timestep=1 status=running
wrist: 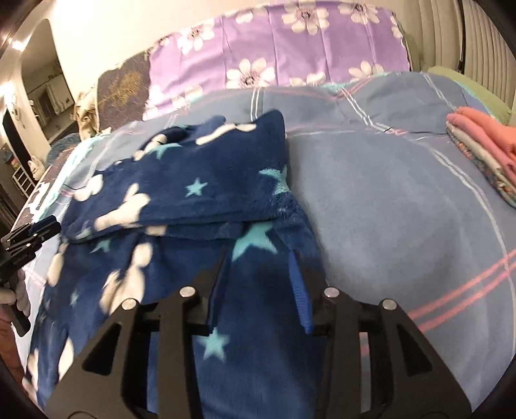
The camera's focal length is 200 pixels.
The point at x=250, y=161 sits twenty centimetres from the camera.
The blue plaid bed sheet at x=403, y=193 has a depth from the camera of sixteen centimetres.
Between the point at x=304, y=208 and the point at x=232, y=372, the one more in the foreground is the point at x=232, y=372.
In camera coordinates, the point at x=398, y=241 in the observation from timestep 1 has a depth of thirteen centimetres.
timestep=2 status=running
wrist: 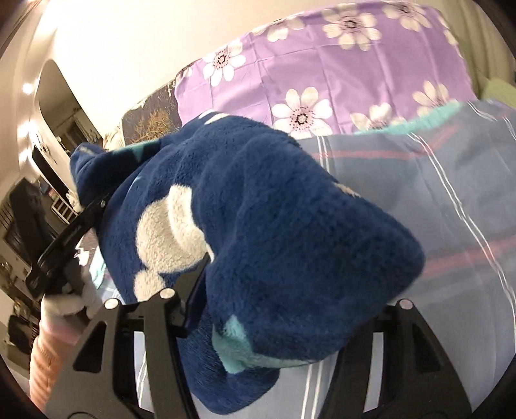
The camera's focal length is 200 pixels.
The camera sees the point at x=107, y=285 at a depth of forty-nine centimetres.
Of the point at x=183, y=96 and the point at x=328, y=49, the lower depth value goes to the point at x=328, y=49.
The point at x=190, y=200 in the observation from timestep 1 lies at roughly eighteen centimetres from the camera.
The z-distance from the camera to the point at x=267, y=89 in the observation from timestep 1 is fifty-six centimetres.
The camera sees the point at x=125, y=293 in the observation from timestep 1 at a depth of fourteen centimetres.
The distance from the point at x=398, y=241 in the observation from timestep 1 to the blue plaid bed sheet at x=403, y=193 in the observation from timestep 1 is six centimetres.
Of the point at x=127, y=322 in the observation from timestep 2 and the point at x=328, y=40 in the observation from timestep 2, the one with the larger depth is the point at x=328, y=40 in the observation from timestep 2.
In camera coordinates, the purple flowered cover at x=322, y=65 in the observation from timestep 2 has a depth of fifty-nine centimetres.
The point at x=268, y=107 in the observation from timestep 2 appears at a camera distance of seventy-three centimetres.
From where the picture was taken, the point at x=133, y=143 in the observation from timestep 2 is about one hundred two centimetres away.
